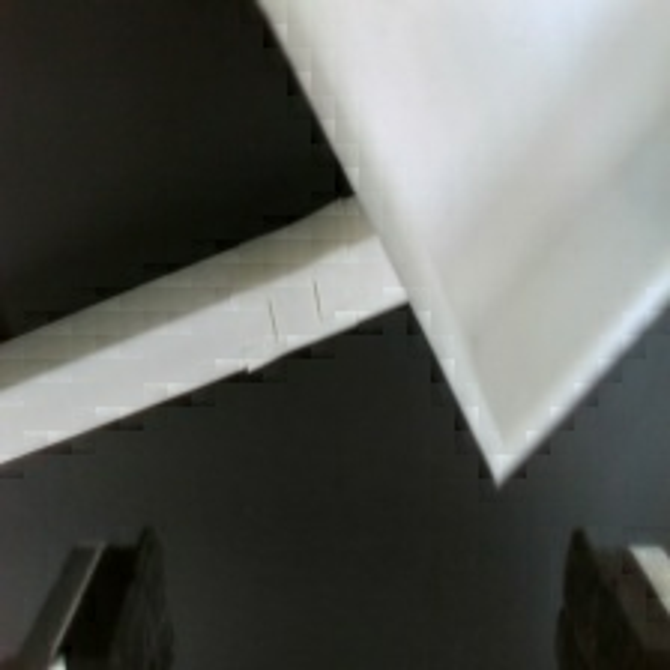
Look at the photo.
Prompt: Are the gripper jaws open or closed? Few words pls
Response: open, jaws wide apart

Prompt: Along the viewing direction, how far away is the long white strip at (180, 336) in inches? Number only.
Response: 8.0

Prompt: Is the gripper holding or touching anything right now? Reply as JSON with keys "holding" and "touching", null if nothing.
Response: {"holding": null, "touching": null}

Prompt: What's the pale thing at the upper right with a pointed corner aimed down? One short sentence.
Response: It's a smooth white panel-like object with a raised-looking edge, but I can't tell exactly what it is.

